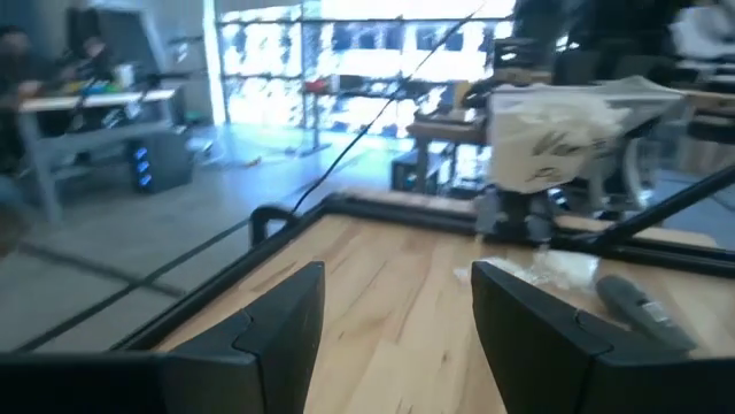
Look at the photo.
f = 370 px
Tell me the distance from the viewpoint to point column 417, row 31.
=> around 386 cm
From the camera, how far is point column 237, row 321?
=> around 7 cm
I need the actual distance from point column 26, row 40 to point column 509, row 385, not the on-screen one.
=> around 437 cm
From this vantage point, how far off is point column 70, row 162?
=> around 335 cm
